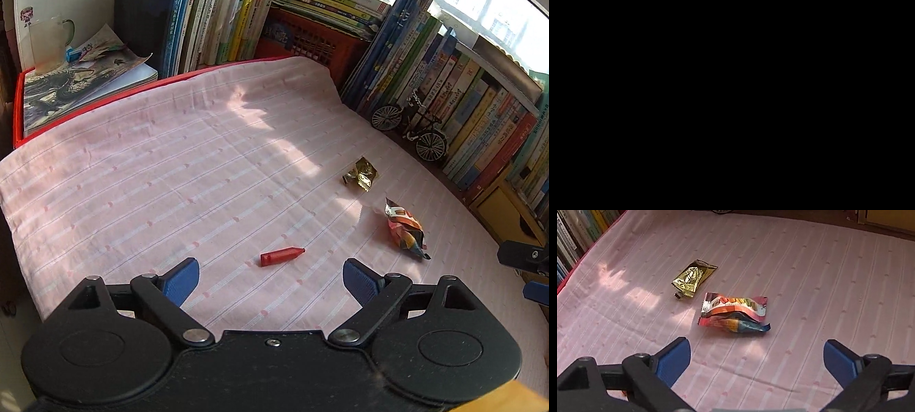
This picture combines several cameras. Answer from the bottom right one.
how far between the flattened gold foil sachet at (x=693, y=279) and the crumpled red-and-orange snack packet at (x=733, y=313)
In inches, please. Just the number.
4.0

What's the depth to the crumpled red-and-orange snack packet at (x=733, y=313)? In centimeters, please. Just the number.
30.5

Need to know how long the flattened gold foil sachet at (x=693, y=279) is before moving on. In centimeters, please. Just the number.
7.0

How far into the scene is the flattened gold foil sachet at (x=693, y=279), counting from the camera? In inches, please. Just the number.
14.5

